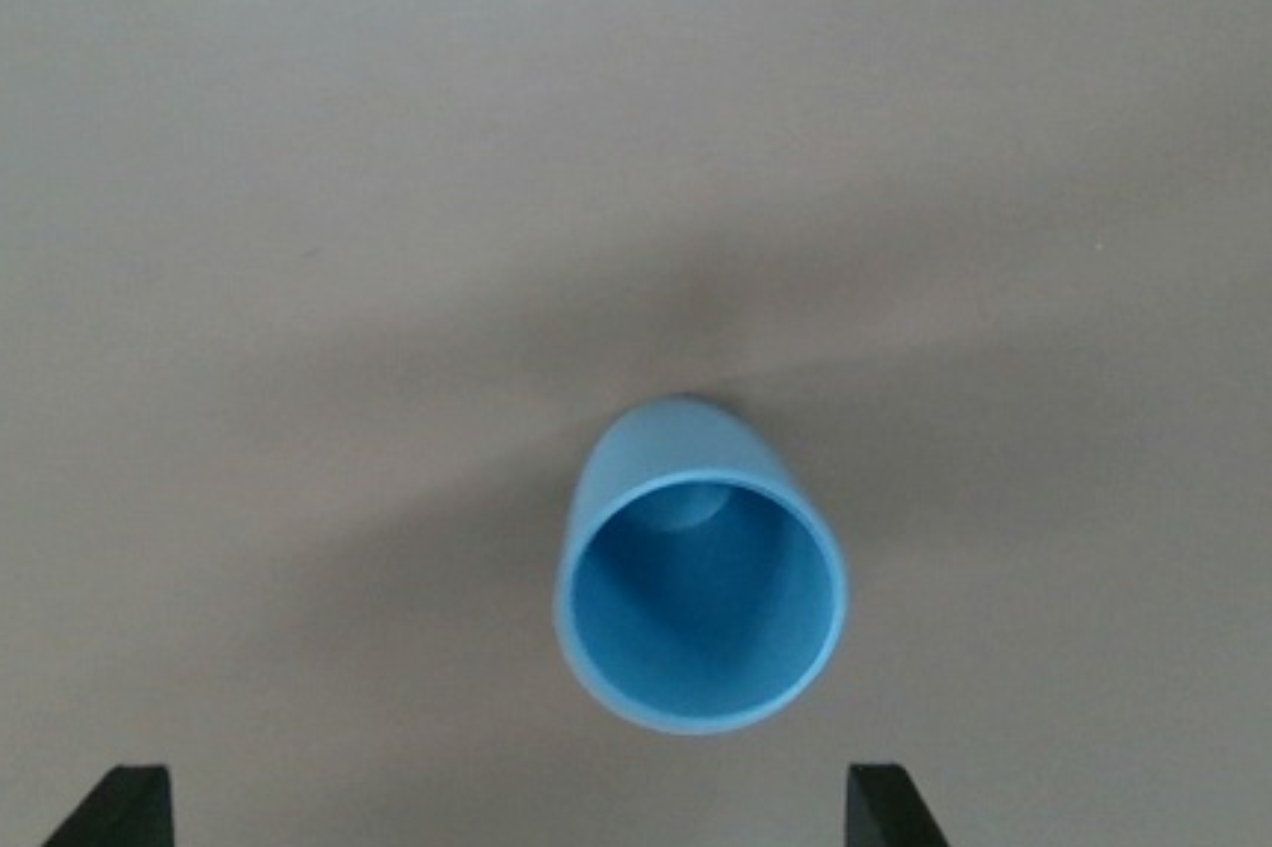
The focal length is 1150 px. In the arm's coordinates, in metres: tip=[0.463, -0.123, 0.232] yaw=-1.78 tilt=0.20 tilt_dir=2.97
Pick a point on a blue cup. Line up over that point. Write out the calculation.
Blue cup: at (703, 568)
Where the gripper would land: (547, 338)
Offset right in the picture: about 0.052 m
Offset up in the picture: about -0.078 m
Picture right, in the arm's axes = (cos(yaw), sin(yaw)) = (cos(-1.78), sin(-1.78)) = (-0.208, -0.978)
Picture up, in the arm's axes = (-sin(yaw), cos(yaw)) = (0.978, -0.208)
Move = offset right * picture right + offset up * picture up = 0.052 * (-0.208, -0.978) + (-0.078) * (0.978, -0.208) = (-0.087, -0.035) m
Target = tip + move = (0.463, -0.123) + (-0.087, -0.035) = (0.376, -0.158) m
Length of the move = sqrt((-0.087)^2 + (-0.035)^2) = 0.094 m
Lined up already (within 0.02 m)? 0.094 >= 0.02, so no
